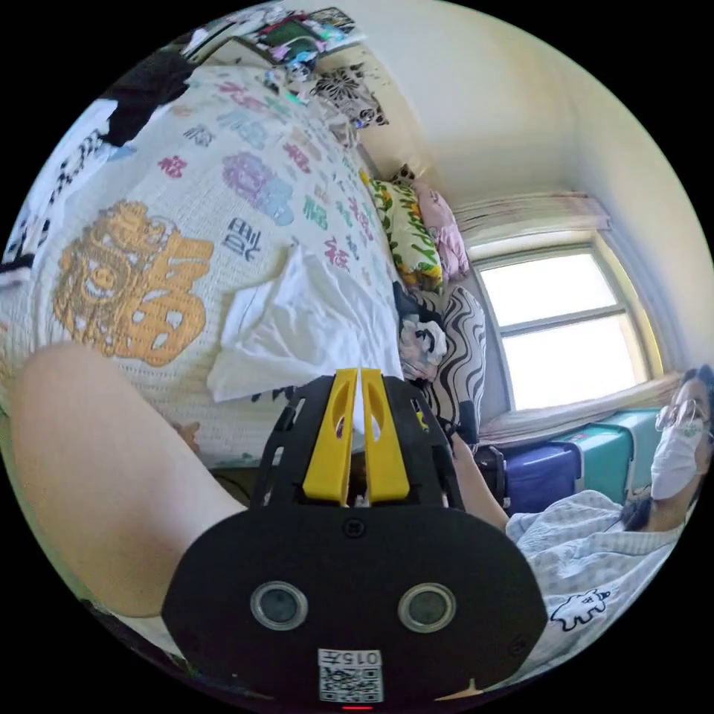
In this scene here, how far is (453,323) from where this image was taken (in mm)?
1230

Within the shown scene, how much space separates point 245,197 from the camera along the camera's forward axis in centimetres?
29.9

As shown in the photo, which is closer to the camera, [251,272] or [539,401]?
[251,272]

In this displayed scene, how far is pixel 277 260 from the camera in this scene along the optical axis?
1.205 ft

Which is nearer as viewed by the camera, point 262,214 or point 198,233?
point 198,233

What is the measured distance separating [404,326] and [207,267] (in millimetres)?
972

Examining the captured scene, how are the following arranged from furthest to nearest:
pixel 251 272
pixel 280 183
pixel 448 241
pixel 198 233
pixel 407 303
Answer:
1. pixel 448 241
2. pixel 407 303
3. pixel 280 183
4. pixel 251 272
5. pixel 198 233

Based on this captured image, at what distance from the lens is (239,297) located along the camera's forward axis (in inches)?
11.11

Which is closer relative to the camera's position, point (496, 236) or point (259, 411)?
point (259, 411)

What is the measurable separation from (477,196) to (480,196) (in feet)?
0.13

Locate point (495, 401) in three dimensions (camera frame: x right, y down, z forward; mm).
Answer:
(1056, 297, 1431)

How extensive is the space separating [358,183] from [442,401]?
1.46 m

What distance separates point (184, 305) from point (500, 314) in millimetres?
2383

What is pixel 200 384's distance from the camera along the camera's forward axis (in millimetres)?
213

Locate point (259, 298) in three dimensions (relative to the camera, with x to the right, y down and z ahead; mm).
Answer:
(-171, -110, 317)

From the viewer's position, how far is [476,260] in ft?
6.73

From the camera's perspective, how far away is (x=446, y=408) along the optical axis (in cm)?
93.6

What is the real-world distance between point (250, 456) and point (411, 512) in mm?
273

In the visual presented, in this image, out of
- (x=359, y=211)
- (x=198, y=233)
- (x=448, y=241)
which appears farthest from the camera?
(x=448, y=241)

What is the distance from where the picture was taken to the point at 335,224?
62.0 cm

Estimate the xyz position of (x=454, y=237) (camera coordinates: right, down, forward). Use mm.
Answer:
(770, -1050, 1451)

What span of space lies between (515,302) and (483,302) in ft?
1.50

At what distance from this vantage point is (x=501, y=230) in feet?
5.38
